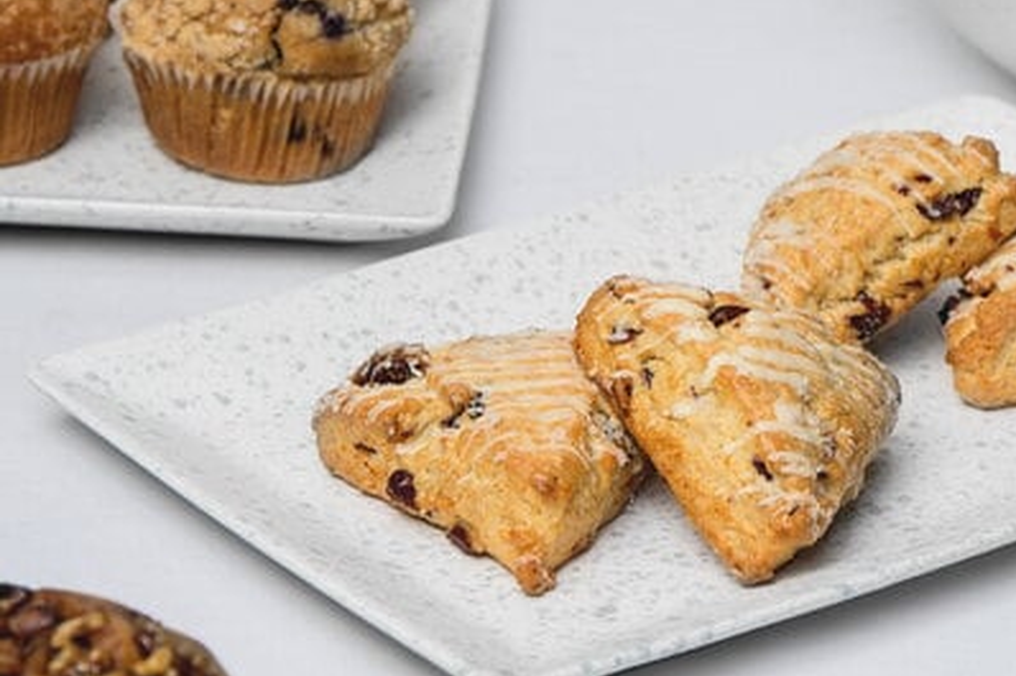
Depth check: which is nearer the camera, the spot at (x=889, y=19) or the speckled platter at (x=647, y=557)? Answer: The speckled platter at (x=647, y=557)
Of the spot at (x=396, y=552) and the spot at (x=402, y=108), which sits deeper in the scene? Answer: The spot at (x=402, y=108)
Which sits in front relative to the camera, the spot at (x=583, y=475) or the muffin at (x=264, y=47)? Answer: The spot at (x=583, y=475)
